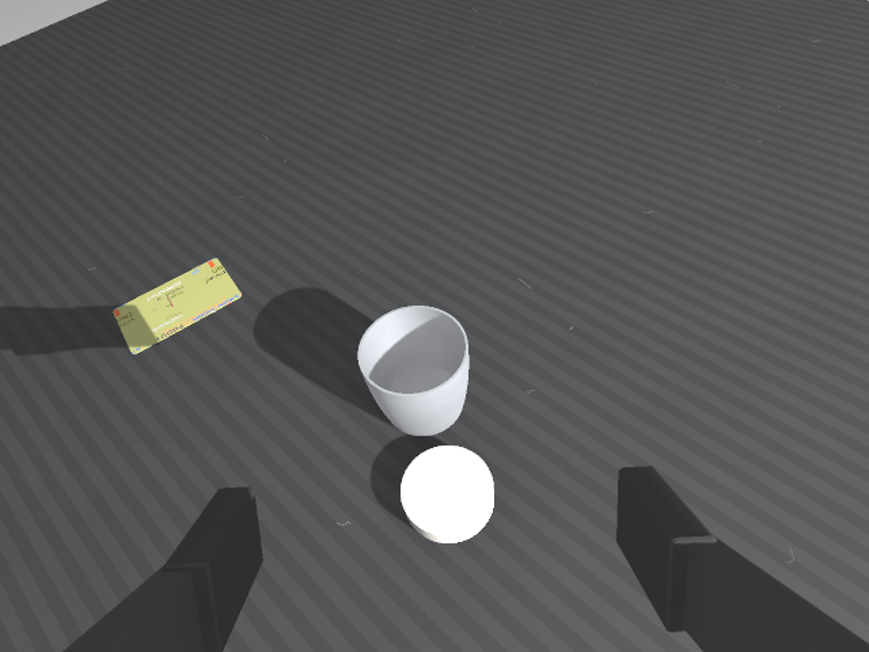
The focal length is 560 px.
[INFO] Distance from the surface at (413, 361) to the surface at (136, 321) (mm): 218
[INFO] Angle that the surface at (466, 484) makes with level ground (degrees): 0
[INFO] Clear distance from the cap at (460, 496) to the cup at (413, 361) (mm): 12
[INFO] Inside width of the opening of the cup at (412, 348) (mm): 58
